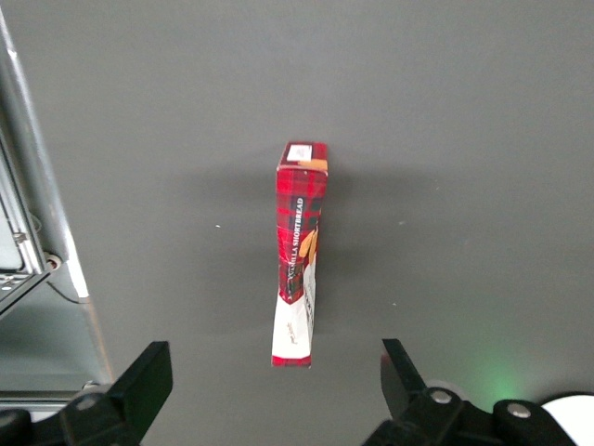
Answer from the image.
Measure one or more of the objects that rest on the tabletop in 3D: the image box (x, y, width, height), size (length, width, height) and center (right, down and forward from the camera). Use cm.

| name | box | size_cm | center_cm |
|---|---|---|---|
| red plaid shortbread box | [272, 142, 56, 224] | [21.3, 4.2, 11.1] | [0.1, 2.9, 37.7] |

